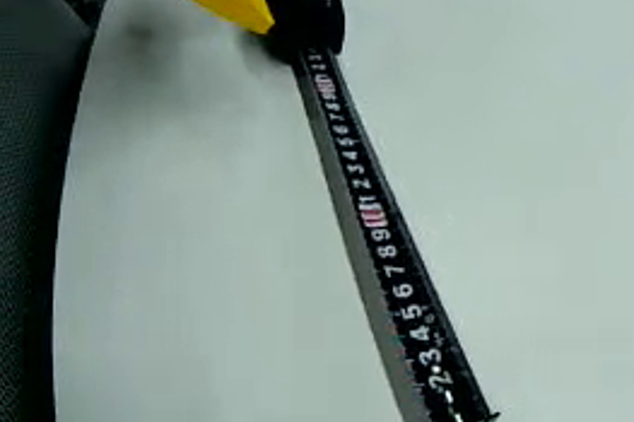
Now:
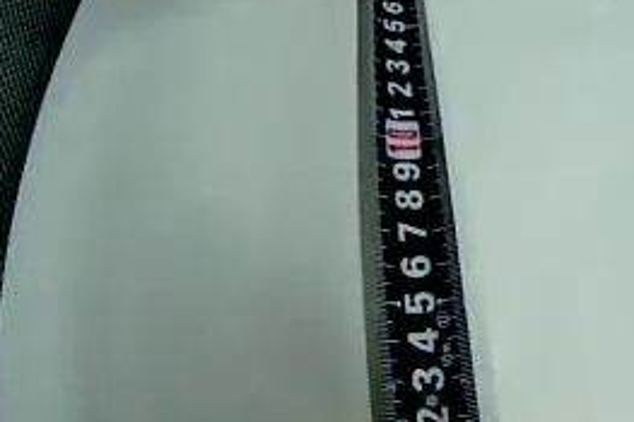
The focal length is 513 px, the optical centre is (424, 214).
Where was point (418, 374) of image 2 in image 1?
[420, 356]
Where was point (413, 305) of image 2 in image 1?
[404, 314]
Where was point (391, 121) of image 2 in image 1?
[358, 203]
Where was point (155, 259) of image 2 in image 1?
[193, 330]
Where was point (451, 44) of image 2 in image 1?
[383, 148]
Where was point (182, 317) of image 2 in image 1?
[226, 367]
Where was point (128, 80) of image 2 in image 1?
[132, 201]
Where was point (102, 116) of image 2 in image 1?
[115, 231]
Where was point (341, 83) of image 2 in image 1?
[309, 186]
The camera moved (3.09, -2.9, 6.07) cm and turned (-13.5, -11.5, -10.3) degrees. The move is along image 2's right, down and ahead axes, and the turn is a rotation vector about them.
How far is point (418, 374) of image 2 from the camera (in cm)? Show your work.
Match in image 1: (420, 356)
Lens distortion: too large to triangulate
Depth ≈ 12.1 cm
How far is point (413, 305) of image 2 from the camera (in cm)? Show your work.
Match in image 1: (404, 314)
Lens distortion: small
With the camera's turn undone = (404, 314) rotated by (13.5, 11.5, 10.3) degrees = (500, 197)
Shift in y = 197 − 305 = -108 px
Pixels from centre = 197 − 214 = -17 px
Depth = (focal length × move down − pixels from centre × move ahead) / shift = (513 × (-2.9) − (-17) × 6.07) / (-108) = (-1487.7 − (-103.19)) / (-108) = -1384.51 / (-108) = 12.8 cm
